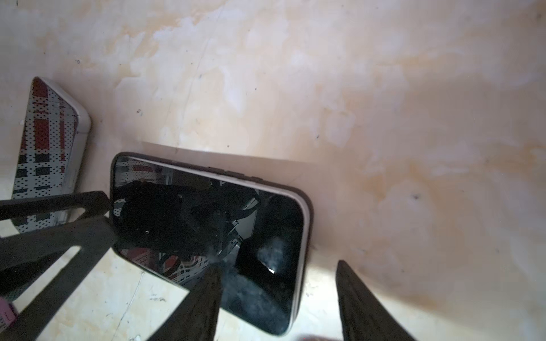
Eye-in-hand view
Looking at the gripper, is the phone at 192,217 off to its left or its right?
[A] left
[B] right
A
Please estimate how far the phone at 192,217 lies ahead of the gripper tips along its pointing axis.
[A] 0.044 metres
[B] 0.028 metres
B
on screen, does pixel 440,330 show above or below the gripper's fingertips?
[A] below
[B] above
A
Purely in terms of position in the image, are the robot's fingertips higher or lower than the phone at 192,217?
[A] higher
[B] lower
B
